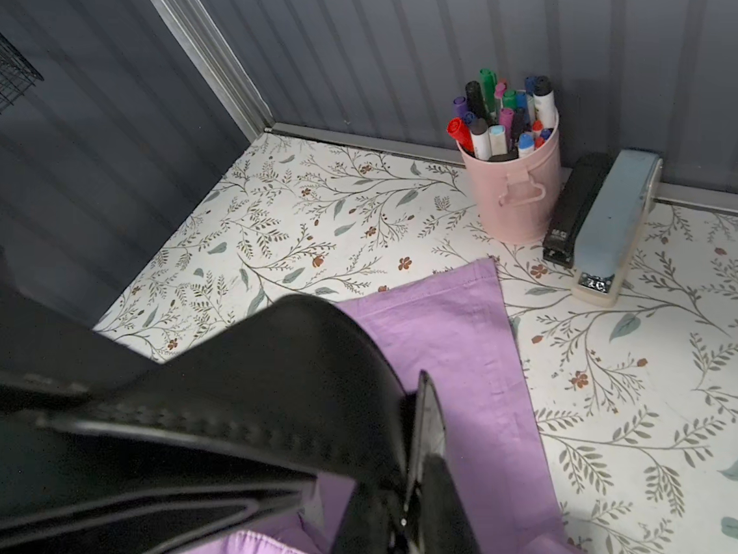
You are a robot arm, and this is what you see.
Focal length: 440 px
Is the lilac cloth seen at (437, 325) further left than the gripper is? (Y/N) N.
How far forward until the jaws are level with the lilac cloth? 28.0 centimeters.
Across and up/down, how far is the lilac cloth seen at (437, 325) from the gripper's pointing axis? Right by 2.2 centimeters and down by 17.7 centimeters.
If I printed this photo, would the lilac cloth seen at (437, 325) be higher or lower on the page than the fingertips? Higher.
